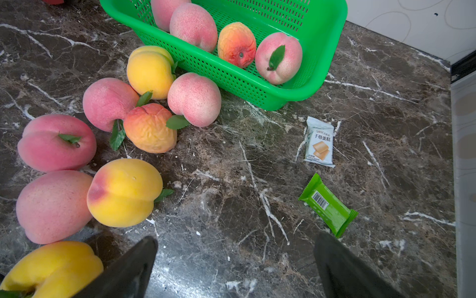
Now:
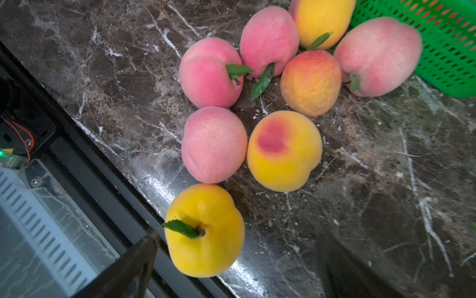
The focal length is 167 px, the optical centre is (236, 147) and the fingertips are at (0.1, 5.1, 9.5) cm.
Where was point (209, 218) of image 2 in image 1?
[41, 276]
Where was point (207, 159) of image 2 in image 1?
[34, 223]
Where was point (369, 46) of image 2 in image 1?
[176, 96]
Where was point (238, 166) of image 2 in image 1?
[84, 217]
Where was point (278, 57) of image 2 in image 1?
[114, 116]
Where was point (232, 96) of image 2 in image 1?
[77, 157]
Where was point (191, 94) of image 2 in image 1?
[32, 166]
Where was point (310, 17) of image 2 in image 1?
[136, 81]
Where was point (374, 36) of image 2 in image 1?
[178, 89]
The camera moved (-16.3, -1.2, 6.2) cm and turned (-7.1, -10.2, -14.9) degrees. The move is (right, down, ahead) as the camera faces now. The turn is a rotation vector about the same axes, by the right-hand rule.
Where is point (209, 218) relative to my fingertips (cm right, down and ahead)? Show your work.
Match in image 1: (41, 276)
Lens distortion: small
With the camera's turn undone = (41, 276) rotated by (7.1, 10.2, 14.9) degrees = (91, 190)
Parallax in x = 91 - 209 = -118 px
Pixels from centre = 91 - 236 = -145 px
Depth = (focal length * move right - pixels from centre * move ahead) / parallax = (167 * (-16.3) - (-145) * 6.2) / (-118) = (-2722.1 - (-899)) / (-118) = -1823.1 / (-118) = 15.4 cm
Right of the camera ~ -2.5 cm
Down from the camera ~ 6.1 cm
From the fingertips = (right, down, depth) - fingertips = (-2.5, 6.1, 15.4) - (0.1, 5.1, 9.5) = (-2.6, 1.0, 5.9) cm
Is that point where the fingertips would close? no
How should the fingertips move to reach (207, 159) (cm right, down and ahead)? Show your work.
Match in image 1: (34, 223)
Lens distortion: small
With the camera's turn undone = (34, 223) rotated by (7.1, 10.2, 14.9) degrees = (91, 149)
Parallax in x = 91 - 207 = -116 px
Pixels from centre = 91 - 236 = -145 px
Depth = (focal length * move right - pixels from centre * move ahead) / parallax = (167 * (-16.3) - (-145) * 6.2) / (-116) = (-2722.1 - (-899)) / (-116) = -1823.1 / (-116) = 15.7 cm
Right of the camera = (x - centre x) * depth / focal length = (207 - 236) * 15.7 / 167 = -2.7 cm
Down from the camera = (y - centre y) * depth / focal length = (159 - 147) * 15.7 / 167 = 1.1 cm
From the fingertips = (right, down, depth) - fingertips = (-2.7, 1.1, 15.7) - (0.1, 5.1, 9.5) = (-2.8, -4.0, 6.2) cm
Is that point where the fingertips would close? no
